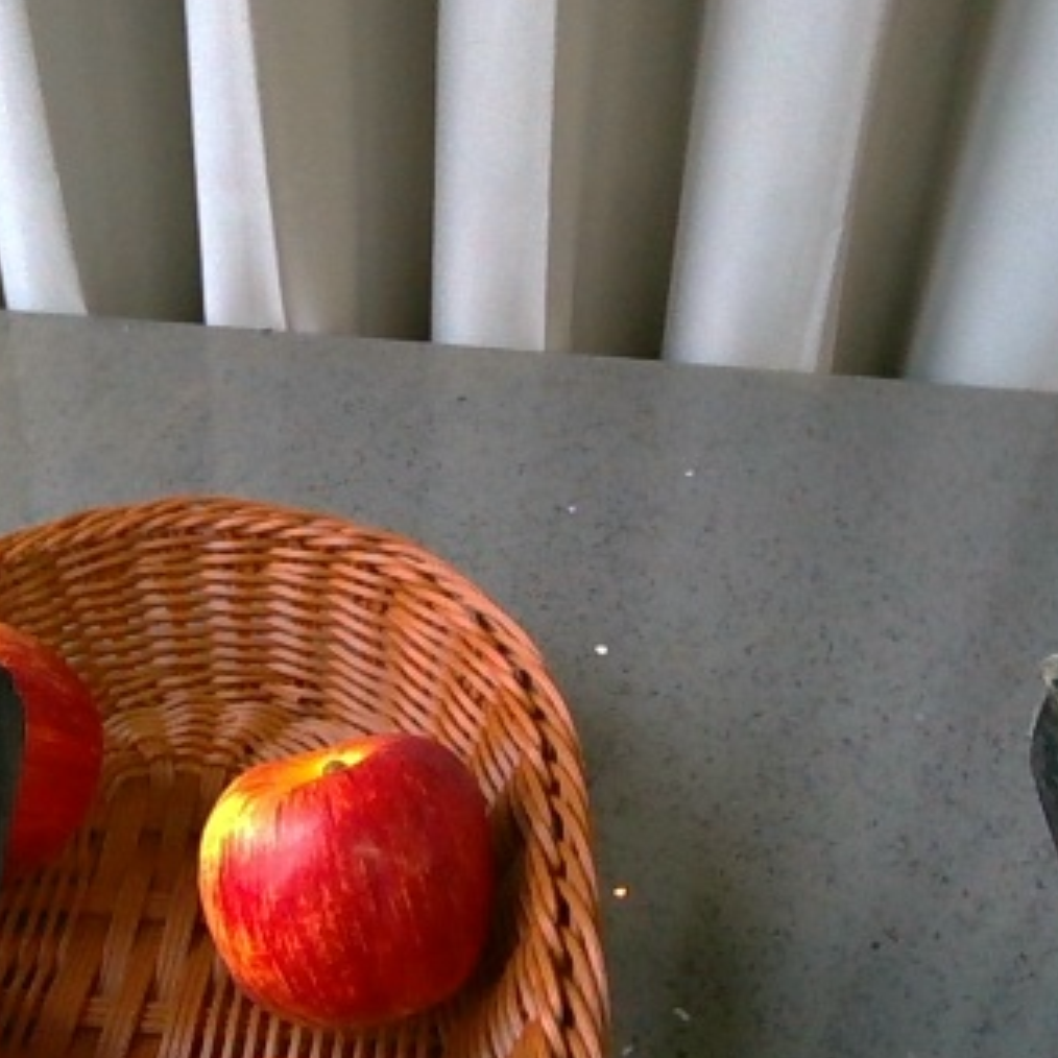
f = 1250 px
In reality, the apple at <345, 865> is 0.069 m wide.
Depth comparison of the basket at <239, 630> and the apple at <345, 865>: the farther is the basket.
